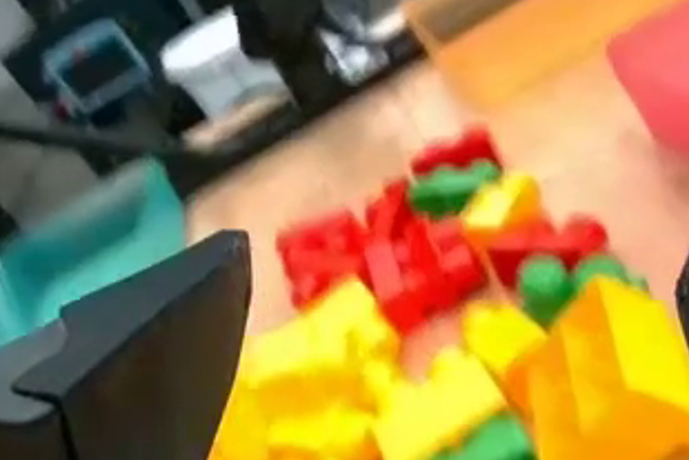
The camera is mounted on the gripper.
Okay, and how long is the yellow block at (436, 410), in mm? 61 mm.
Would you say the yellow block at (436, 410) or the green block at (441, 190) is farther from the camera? The green block.
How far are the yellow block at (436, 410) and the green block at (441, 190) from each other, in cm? 17.8 cm.
